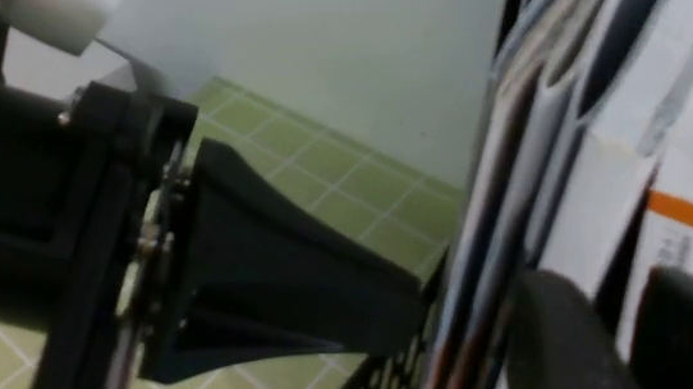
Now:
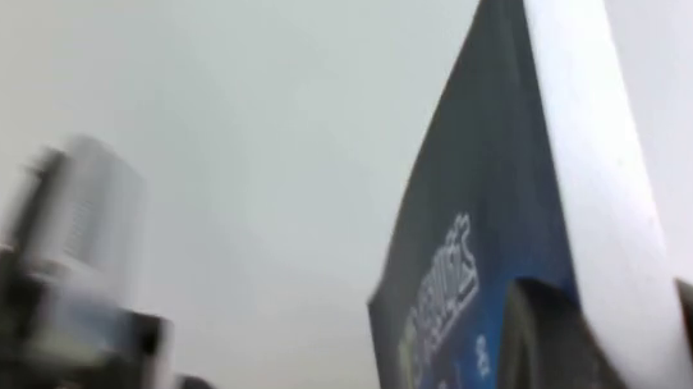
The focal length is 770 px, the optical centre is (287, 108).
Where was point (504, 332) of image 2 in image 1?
on the gripper
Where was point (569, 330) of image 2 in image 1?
on the gripper
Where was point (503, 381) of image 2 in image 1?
on the gripper
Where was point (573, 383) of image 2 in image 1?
on the gripper
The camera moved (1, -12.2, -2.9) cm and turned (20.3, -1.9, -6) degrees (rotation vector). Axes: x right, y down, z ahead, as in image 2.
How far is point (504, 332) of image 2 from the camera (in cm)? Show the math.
Match in image 1: it moves with the camera, so can't triangulate
Depth by eye ~ 11.6 cm
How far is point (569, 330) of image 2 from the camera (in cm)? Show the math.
Match in image 1: it moves with the camera, so can't triangulate
Depth by eye ~ 9.3 cm
